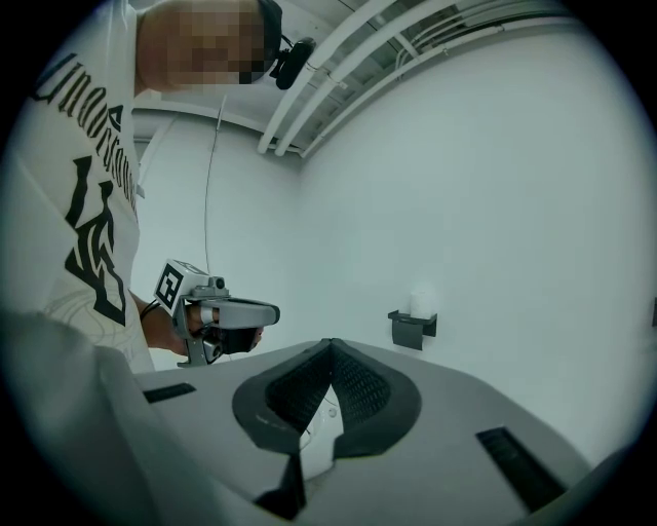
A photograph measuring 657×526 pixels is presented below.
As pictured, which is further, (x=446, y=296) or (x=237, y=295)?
(x=237, y=295)

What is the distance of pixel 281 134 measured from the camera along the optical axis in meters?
1.32

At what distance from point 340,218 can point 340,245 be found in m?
0.19

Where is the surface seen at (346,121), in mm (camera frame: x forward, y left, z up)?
(1064, -139, 1215)

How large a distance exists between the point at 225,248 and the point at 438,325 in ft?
4.71

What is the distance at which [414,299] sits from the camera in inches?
22.17

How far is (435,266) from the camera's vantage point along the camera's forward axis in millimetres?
568

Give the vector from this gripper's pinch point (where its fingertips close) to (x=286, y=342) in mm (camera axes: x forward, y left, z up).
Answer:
(1182, 388, -682)

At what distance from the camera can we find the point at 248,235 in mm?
1219

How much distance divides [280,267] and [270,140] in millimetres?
1208

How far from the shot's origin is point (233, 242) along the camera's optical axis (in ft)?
3.71

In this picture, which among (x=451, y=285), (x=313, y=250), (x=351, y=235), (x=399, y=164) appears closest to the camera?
(x=451, y=285)

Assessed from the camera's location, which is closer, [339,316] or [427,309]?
[427,309]

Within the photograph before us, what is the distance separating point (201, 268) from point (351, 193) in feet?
3.98

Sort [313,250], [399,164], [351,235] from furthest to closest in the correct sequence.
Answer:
[313,250]
[351,235]
[399,164]

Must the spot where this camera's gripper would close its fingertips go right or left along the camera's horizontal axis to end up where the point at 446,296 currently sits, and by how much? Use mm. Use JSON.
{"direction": "right", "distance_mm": 466}

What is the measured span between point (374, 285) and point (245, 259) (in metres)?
1.01

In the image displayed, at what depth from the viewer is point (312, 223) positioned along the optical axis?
131.6 centimetres

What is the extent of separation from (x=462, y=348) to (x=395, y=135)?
1.12 metres

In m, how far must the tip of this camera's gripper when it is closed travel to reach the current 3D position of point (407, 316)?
0.57

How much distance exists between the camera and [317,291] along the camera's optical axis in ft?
3.90

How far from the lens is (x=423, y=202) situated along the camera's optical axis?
617 mm

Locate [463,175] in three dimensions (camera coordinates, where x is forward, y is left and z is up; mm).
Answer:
(471, -551, 360)

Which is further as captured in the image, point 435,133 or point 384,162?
point 384,162

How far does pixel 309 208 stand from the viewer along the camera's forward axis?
1.38 meters

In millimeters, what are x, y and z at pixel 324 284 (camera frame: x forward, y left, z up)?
(1128, 40, -163)

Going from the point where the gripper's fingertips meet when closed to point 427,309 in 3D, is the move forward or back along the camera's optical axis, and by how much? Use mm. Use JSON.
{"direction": "forward", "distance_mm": 437}
